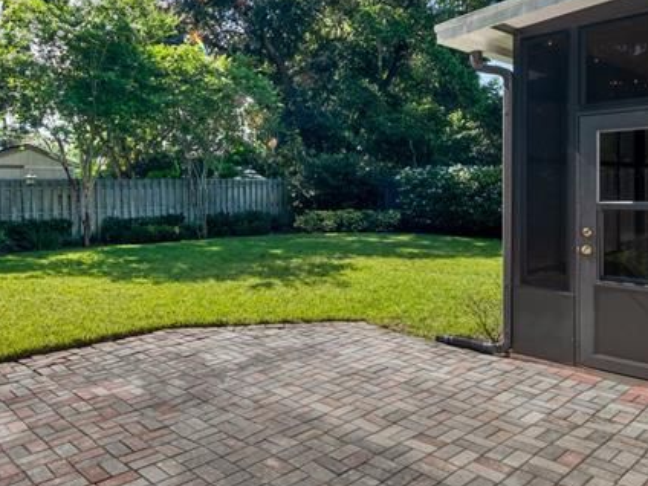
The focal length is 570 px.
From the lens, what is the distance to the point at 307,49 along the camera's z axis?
2169 cm

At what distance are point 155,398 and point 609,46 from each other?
4431 mm

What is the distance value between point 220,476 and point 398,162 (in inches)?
686

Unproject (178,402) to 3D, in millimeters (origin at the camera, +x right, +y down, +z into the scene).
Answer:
(-1025, 1132, 4170)

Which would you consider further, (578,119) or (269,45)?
(269,45)

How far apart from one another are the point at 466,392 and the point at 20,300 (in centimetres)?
587

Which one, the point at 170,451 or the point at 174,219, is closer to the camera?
the point at 170,451

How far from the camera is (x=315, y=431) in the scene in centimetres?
362

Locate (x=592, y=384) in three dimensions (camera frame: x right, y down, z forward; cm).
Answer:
(210, 109, 436)

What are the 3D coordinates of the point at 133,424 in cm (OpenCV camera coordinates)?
(-121, 116, 379)

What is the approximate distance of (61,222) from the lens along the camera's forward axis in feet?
45.7

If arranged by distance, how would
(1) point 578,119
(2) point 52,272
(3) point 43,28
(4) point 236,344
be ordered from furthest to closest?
(3) point 43,28, (2) point 52,272, (4) point 236,344, (1) point 578,119

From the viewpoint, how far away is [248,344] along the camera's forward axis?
5653 millimetres

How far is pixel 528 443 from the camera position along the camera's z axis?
3.37 metres

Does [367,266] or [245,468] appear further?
[367,266]

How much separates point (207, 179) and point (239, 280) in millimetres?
8281

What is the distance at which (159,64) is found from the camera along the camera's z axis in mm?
13927

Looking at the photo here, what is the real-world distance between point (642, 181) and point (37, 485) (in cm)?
450

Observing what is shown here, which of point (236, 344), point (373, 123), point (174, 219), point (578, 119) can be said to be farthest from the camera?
point (373, 123)

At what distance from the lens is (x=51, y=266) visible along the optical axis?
1058 cm

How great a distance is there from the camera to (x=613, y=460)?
313 cm

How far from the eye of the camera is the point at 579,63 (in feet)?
15.1

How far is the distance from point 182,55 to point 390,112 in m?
7.63
